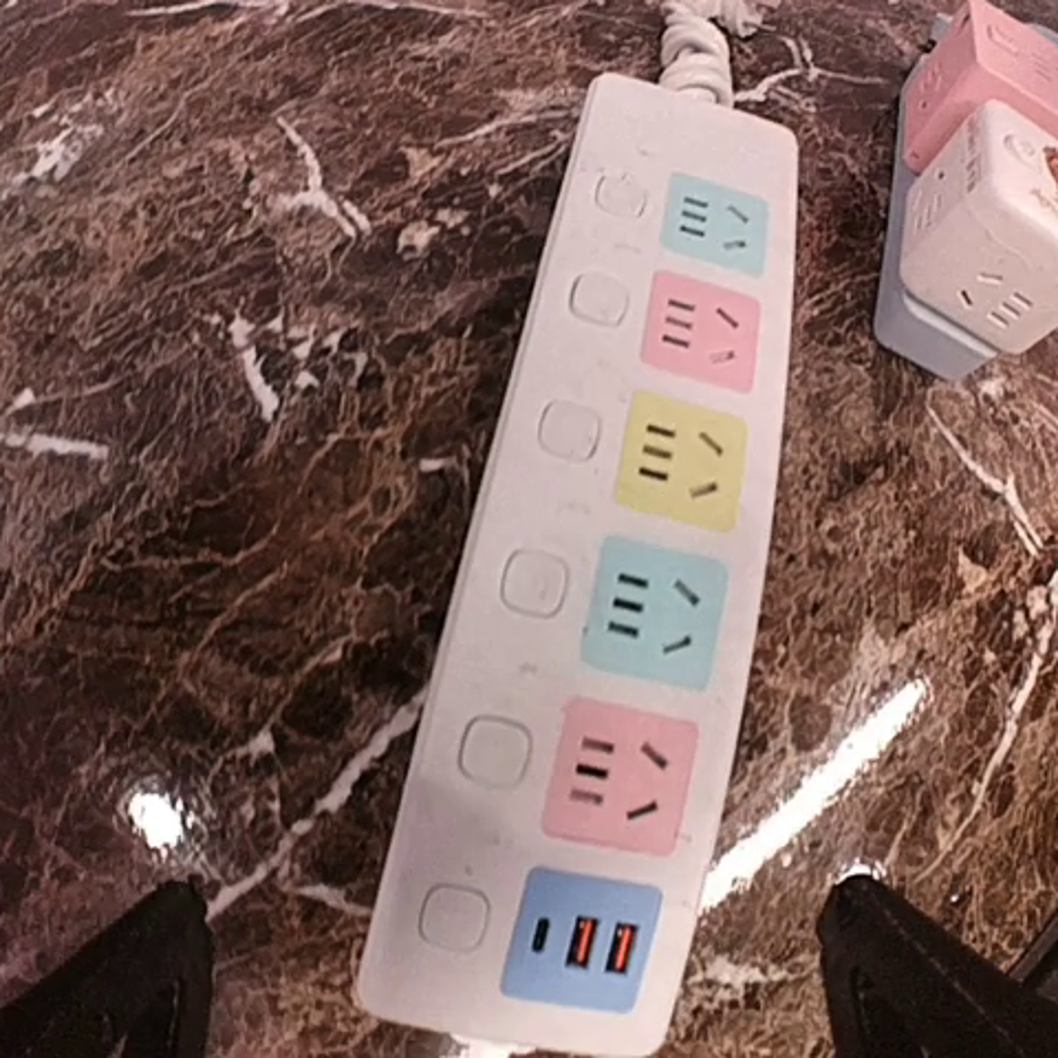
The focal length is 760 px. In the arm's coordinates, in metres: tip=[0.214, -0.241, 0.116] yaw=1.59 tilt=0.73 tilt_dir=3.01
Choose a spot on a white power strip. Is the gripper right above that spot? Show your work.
White power strip: pixel (587, 688)
Going straight down, the gripper lands at: (483, 862)
Offset right in the image ~ 0.026 m
Offset up in the image ~ 0.042 m
Image right, in the arm's axes = (cos(yaw), sin(yaw)) = (cos(1.59), sin(1.59)) = (-0.019, 1.000)
Image up, in the arm's axes = (-sin(yaw), cos(yaw)) = (-1.000, -0.019)
Move = offset right * image right + offset up * image up = 0.026 * (-0.019, 1.000) + 0.042 * (-1.000, -0.019) = (-0.042, 0.025) m
Target = tip + move = (0.214, -0.241) + (-0.042, 0.025) = (0.172, -0.216) m
Distance to move = sqrt((-0.042)**2 + 0.025**2) = 0.049 m
Lined up (within 0.02 m)? 0.049 >= 0.02, so no
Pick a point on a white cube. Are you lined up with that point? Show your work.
White cube: pixel (1008, 252)
Going straight down, the gripper lands at: (483, 862)
Offset right in the image ~ 0.154 m
Offset up in the image ~ 0.155 m
Image right, in the arm's axes = (cos(yaw), sin(yaw)) = (cos(1.59), sin(1.59)) = (-0.019, 1.000)
Image up, in the arm's axes = (-sin(yaw), cos(yaw)) = (-1.000, -0.019)
Move = offset right * image right + offset up * image up = 0.154 * (-0.019, 1.000) + 0.155 * (-1.000, -0.019) = (-0.158, 0.151) m
Target = tip + move = (0.214, -0.241) + (-0.158, 0.151) = (0.056, -0.090) m
Distance to move = sqrt((-0.158)**2 + 0.151**2) = 0.219 m
Lined up (within 0.02 m)? 0.219 >= 0.02, so no
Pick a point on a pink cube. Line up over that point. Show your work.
Pink cube: pixel (990, 56)
Going straight down, the gripper lands at: (483, 862)
Offset right in the image ~ 0.171 m
Offset up in the image ~ 0.234 m
Image right, in the arm's axes = (cos(yaw), sin(yaw)) = (cos(1.59), sin(1.59)) = (-0.019, 1.000)
Image up, in the arm's axes = (-sin(yaw), cos(yaw)) = (-1.000, -0.019)
Move = offset right * image right + offset up * image up = 0.171 * (-0.019, 1.000) + 0.234 * (-1.000, -0.019) = (-0.237, 0.167) m
Target = tip + move = (0.214, -0.241) + (-0.237, 0.167) = (-0.023, -0.074) m
Distance to move = sqrt((-0.237)**2 + 0.167**2) = 0.290 m
Lined up already (within 0.02 m)? 0.290 >= 0.02, so no
